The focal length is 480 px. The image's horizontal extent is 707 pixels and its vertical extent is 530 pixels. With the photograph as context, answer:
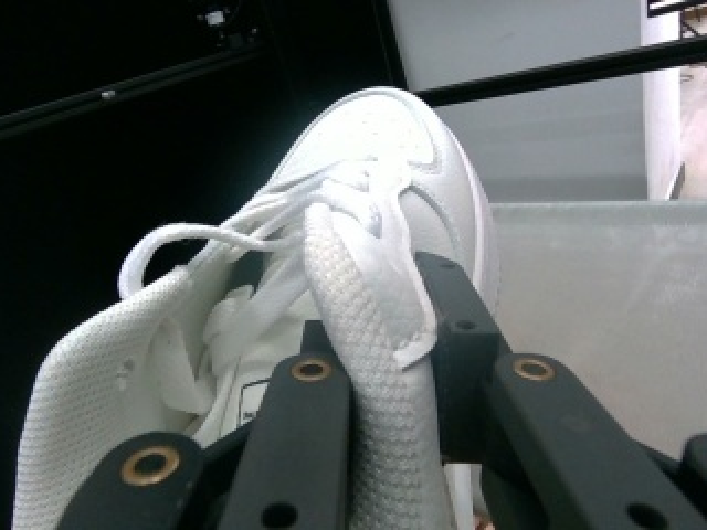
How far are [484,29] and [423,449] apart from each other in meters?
1.703

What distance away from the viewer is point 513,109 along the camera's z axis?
1.608 metres

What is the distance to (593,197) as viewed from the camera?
1583mm

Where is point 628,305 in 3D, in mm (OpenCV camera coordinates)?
(147, 22, 256)

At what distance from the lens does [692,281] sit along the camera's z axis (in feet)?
0.845

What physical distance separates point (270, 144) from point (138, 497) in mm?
1410

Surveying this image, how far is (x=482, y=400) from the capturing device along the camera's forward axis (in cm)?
7.7

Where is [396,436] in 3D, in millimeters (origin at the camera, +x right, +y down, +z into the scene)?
(6, 26, 72)

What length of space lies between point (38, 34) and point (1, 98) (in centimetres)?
16.0

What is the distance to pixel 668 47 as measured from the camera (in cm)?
82.7

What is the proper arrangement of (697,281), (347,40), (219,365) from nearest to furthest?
1. (219,365)
2. (697,281)
3. (347,40)

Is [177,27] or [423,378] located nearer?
[423,378]

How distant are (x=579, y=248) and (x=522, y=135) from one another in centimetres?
144.6

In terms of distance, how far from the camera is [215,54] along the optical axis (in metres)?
1.257

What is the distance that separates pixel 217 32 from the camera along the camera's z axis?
1.273 meters

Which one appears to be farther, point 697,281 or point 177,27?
point 177,27

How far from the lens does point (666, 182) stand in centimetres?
173.1

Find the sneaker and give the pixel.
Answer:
[383,155]
